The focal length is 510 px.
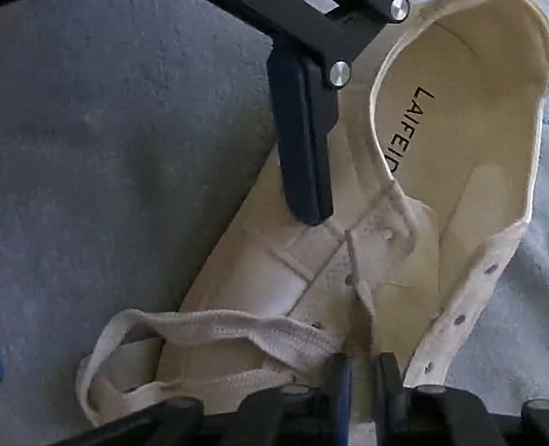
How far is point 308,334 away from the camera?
6.31 inches

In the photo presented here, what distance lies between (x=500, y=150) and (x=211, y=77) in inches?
4.85

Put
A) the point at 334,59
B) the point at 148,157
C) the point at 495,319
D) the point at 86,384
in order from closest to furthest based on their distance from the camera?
the point at 334,59 < the point at 86,384 < the point at 148,157 < the point at 495,319

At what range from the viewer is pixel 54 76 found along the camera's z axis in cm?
19.7

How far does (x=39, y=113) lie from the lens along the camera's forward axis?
19.4 centimetres

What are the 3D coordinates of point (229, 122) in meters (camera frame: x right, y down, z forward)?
(-0.020, -0.042, 0.217)

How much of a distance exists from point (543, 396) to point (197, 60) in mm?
245

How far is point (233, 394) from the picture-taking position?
0.16 metres

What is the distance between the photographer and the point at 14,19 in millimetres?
193

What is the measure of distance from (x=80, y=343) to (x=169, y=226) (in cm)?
6.0

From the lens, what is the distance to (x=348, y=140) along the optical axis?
0.563 feet

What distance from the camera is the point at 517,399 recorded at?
9.43 inches

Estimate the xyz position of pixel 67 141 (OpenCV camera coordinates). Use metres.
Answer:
(-0.085, -0.033, 0.197)

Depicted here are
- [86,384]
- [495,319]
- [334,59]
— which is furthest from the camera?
[495,319]

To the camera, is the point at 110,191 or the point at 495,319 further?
the point at 495,319

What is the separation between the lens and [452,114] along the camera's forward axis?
185 millimetres

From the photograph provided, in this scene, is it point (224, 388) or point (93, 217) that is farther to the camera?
point (93, 217)

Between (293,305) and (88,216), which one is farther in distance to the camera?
(88,216)

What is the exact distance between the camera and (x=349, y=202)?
0.17 meters

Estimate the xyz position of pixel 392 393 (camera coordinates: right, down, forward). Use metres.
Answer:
(0.025, 0.036, 0.104)

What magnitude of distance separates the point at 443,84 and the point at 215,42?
0.329 ft

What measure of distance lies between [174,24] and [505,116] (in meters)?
0.14

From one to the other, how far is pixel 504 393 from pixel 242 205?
0.541 ft
